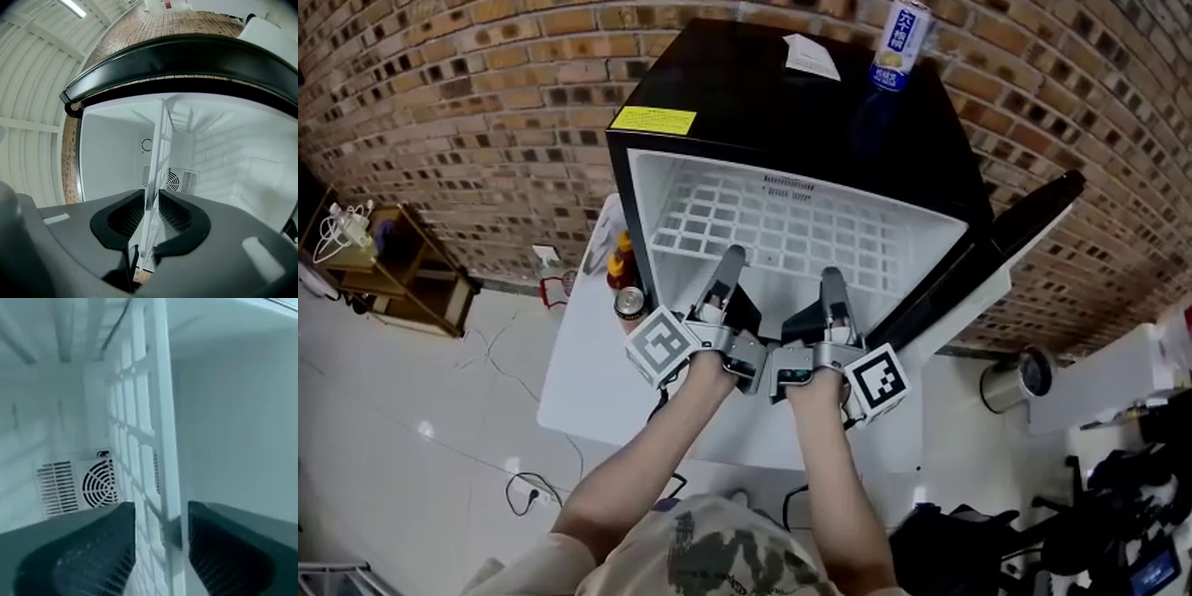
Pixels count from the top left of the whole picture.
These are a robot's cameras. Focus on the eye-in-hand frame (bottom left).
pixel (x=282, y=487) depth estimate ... 19.7 centimetres
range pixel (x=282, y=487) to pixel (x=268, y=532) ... 16.1 centimetres
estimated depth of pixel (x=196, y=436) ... 29.3 centimetres
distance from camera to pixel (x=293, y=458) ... 17.9 centimetres
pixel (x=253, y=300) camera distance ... 10.1 centimetres
